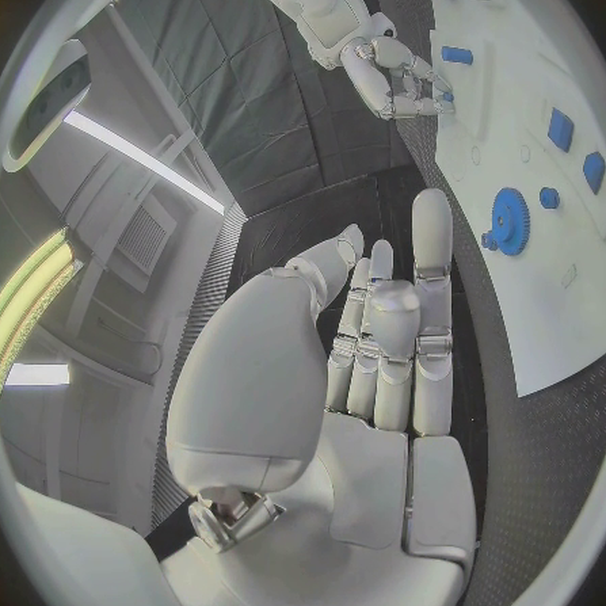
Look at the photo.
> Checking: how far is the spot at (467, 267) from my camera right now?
249 mm.
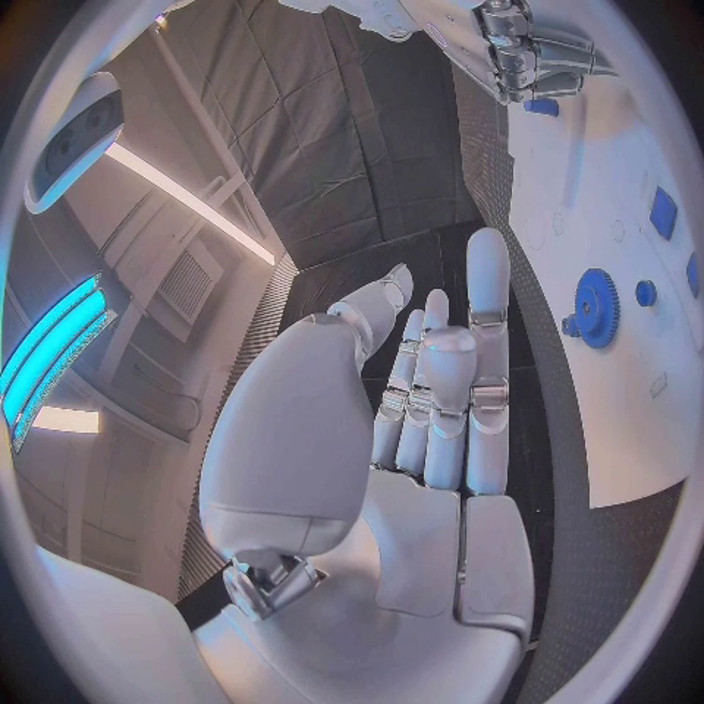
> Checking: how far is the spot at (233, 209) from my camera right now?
2008 mm.
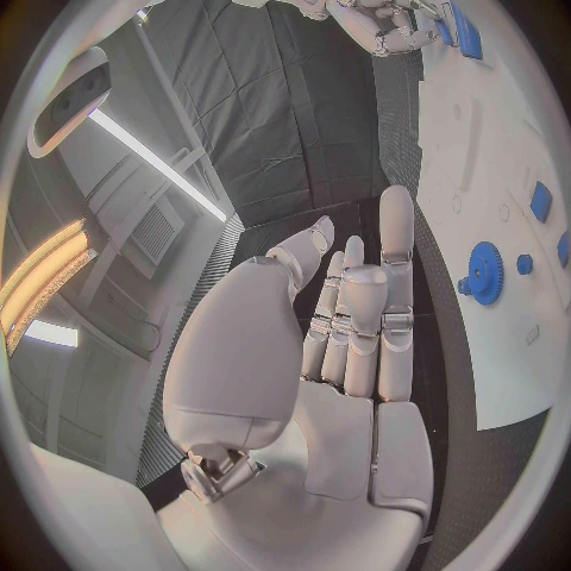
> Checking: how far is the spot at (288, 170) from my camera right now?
1103 mm.
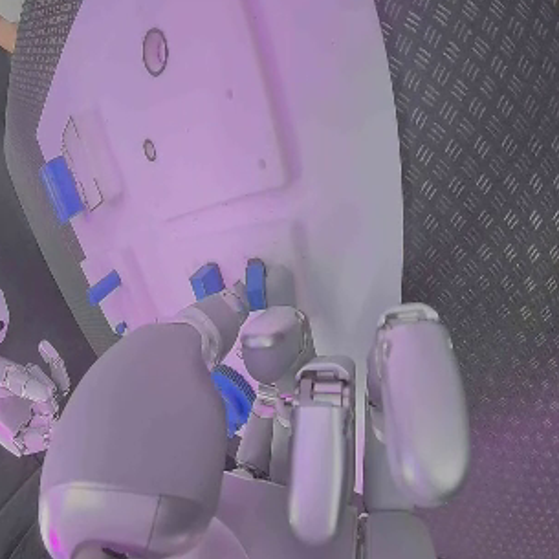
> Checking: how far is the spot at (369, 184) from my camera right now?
106 mm.
